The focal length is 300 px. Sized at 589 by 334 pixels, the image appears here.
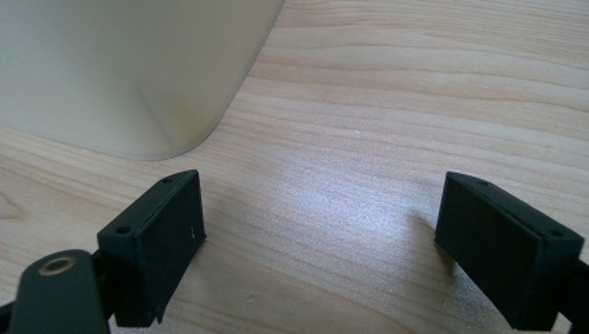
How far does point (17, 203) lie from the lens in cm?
10.7

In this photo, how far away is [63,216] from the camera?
10.5 centimetres

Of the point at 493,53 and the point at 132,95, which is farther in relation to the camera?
the point at 493,53

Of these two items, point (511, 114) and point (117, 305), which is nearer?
point (117, 305)

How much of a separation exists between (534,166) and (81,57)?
0.503 ft

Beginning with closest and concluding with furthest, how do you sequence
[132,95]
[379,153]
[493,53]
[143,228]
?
[143,228]
[132,95]
[379,153]
[493,53]

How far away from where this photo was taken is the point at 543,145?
120mm

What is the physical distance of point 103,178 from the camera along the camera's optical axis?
112mm

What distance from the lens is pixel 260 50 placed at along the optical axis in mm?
145

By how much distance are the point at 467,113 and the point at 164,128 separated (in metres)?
0.121

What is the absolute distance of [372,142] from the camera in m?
0.120

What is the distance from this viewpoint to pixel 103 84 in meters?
0.082

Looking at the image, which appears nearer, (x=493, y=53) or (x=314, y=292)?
(x=314, y=292)

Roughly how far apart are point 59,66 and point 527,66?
0.183 metres

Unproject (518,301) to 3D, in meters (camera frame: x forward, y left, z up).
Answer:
(0.062, -0.046, -0.028)

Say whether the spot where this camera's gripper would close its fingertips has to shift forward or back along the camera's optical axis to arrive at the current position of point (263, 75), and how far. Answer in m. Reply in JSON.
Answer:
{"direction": "forward", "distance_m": 0.024}

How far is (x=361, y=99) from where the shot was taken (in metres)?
0.131

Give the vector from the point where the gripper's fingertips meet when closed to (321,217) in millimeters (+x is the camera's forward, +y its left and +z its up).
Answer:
(-7, -1, -11)

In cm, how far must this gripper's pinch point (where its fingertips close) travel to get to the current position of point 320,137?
2.0

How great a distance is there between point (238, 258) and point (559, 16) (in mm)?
202

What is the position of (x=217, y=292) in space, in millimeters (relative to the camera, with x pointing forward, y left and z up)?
(93, 24, -39)

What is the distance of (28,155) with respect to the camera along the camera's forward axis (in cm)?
11.6

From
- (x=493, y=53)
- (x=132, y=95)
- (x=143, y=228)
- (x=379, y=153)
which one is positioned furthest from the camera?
(x=493, y=53)

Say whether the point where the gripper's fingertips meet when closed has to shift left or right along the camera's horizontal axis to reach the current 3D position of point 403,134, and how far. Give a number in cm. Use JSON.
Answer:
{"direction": "right", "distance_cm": 3.5}

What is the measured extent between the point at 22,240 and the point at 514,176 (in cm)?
17.6

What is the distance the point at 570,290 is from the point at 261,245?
0.077 m

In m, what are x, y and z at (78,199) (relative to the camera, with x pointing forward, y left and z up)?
(0.108, 0.077, -0.012)
